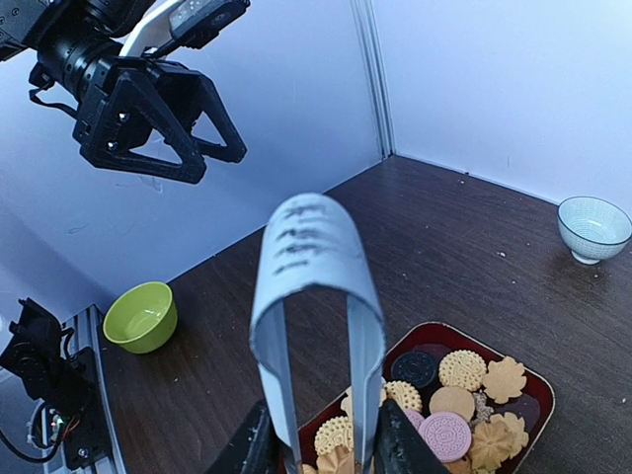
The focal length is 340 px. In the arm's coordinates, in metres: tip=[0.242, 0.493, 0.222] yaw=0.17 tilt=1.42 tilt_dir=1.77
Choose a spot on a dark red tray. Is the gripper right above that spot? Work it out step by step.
Dark red tray: pixel (435, 338)
Where the gripper would land: below the picture
Gap right in the picture ≈ 0.076 m
Gap up in the picture ≈ 0.169 m
Picture right, in the arm's axes = (cos(yaw), sin(yaw)) = (cos(0.17), sin(0.17)) = (0.986, 0.169)
Picture up, in the arm's axes = (-sin(yaw), cos(yaw)) = (-0.169, 0.986)
Move = gap right · picture right + gap up · picture up = 0.076 · (0.986, 0.169) + 0.169 · (-0.169, 0.986) = (0.046, 0.179) m
Target = tip + move = (0.242, 0.493) + (0.046, 0.179) = (0.288, 0.672) m
Length of the move = √(0.046² + 0.179²) = 0.185 m
Lined up (within 0.02 m)? 0.185 ≥ 0.02, so no
